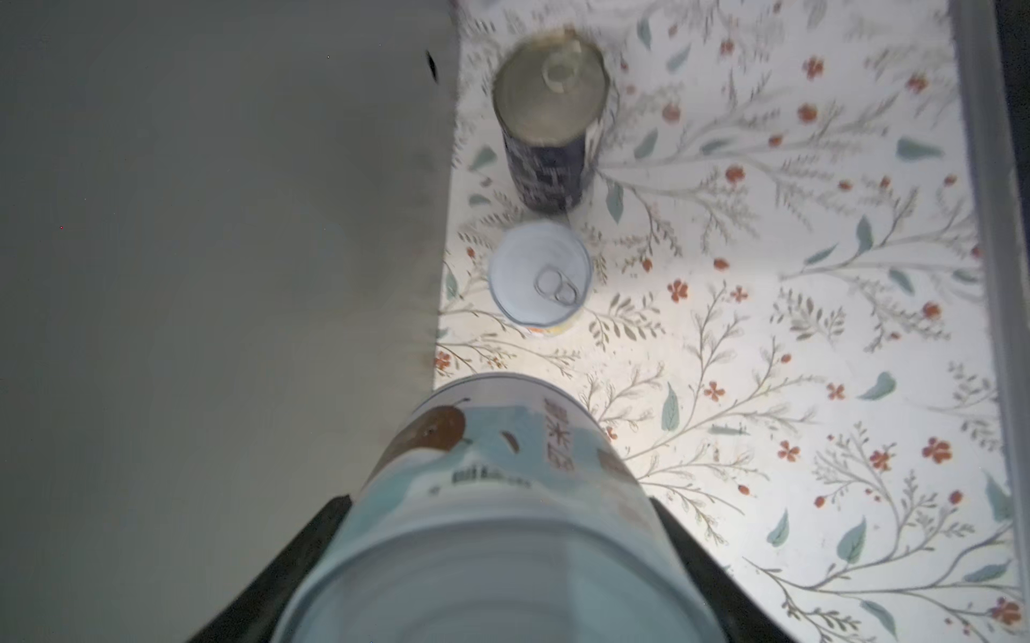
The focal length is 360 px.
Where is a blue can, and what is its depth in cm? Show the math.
Position in the image: (552, 81)
Edge pixels: (495, 110), (602, 128)
Span in the image = sqrt((602 - 495)**2 + (128 - 110)**2) = 109 px
Actual span ~ 6.9 cm
Depth = focal length * actual span / span in the image = 360 * 6.9 / 109 = 22.8 cm
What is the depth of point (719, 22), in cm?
32.5
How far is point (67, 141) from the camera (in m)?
0.081
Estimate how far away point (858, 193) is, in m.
0.285
